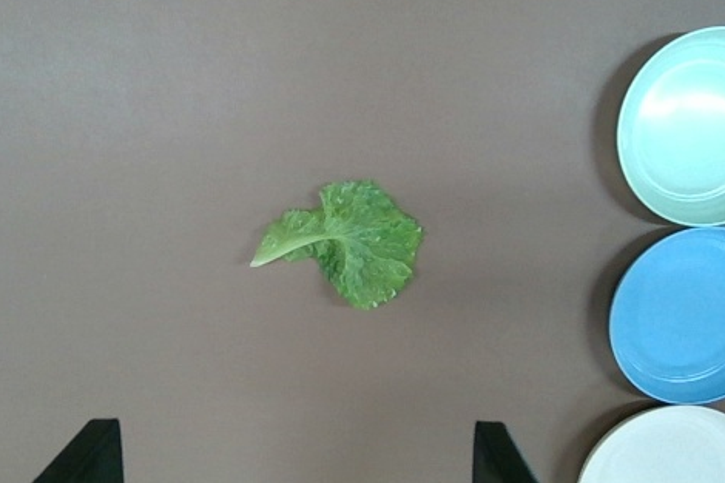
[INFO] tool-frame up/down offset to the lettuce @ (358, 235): Up: 1.8 cm.
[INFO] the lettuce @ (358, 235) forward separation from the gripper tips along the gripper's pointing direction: 44.5 cm.
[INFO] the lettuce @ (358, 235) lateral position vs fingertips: Right: 3.3 cm.
